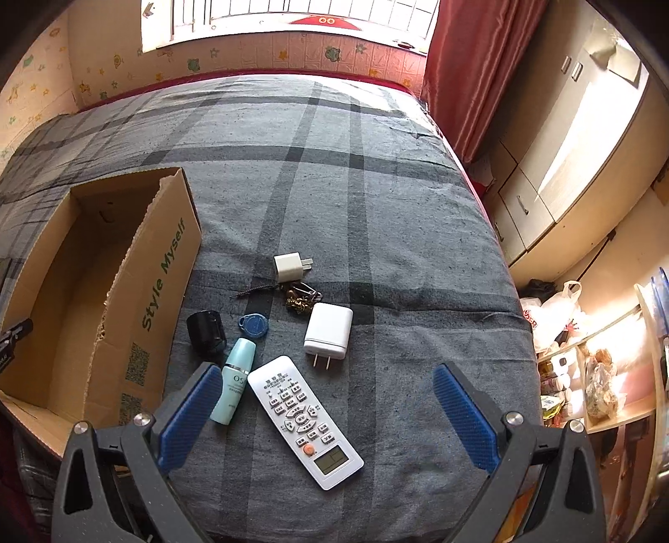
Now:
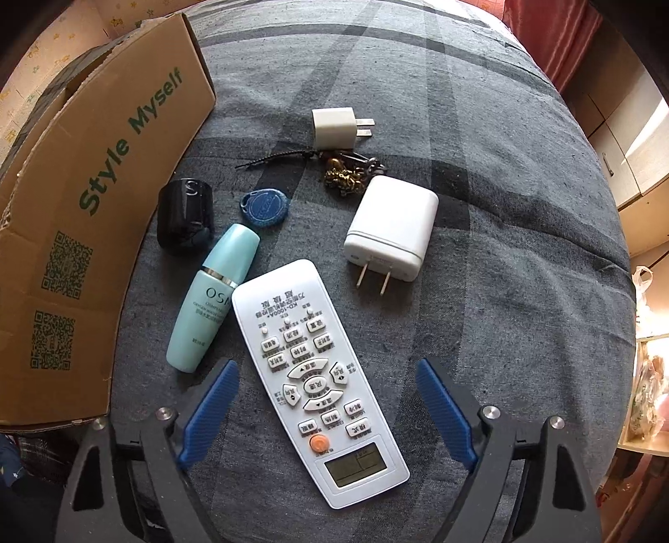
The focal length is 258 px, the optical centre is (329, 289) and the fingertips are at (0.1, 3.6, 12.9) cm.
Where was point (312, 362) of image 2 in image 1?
[297, 407]
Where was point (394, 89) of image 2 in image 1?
[324, 223]
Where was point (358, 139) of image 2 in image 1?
[303, 272]
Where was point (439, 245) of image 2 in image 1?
[356, 336]
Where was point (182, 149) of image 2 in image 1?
[187, 278]
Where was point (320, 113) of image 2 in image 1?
[279, 260]
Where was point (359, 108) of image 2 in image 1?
[302, 245]
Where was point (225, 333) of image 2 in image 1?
[244, 399]
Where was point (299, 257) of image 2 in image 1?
[279, 354]
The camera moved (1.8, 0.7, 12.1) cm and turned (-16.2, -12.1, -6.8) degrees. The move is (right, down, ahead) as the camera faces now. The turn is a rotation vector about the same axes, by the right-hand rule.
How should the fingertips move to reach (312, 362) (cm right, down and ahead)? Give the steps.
In image 1: (297, 407)
Lens distortion: too large to triangulate
Depth by eye ≈ 11.7 cm
Right of the camera = (x − centre x) × depth / focal length = (312 − 329) × 11.7 / 258 = -0.8 cm
Down from the camera = (y − centre y) × depth / focal length = (362 − 289) × 11.7 / 258 = 3.3 cm
Offset = (right, down, depth) − fingertips = (-0.8, 3.3, 11.7) − (0.1, 3.6, 12.9) = (-0.9, -0.3, -1.2) cm
Between the fingers? yes
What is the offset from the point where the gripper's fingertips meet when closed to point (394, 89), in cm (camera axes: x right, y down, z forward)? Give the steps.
In image 1: (324, 223)
Lens distortion: too large to triangulate
Depth by eye ≈ 17.8 cm
Right of the camera ≈ 5.9 cm
Down from the camera ≈ -18.5 cm
Offset = (right, down, depth) − fingertips = (5.9, -18.5, 17.8) − (0.1, 3.6, 12.9) = (5.8, -22.1, 4.9) cm
Between the fingers? no
